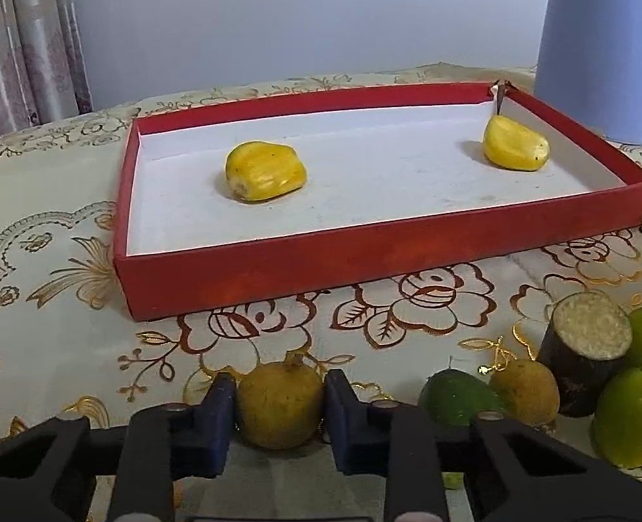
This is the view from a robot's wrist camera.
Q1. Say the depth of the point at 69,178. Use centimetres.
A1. 32.2 centimetres.

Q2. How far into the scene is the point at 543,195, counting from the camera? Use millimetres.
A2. 294 millimetres.

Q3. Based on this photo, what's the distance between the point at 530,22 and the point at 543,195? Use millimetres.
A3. 859 millimetres.

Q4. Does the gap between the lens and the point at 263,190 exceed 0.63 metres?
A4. No.

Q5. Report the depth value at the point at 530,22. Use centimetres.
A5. 91.5 centimetres.

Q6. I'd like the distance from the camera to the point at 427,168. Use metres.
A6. 0.317 metres.

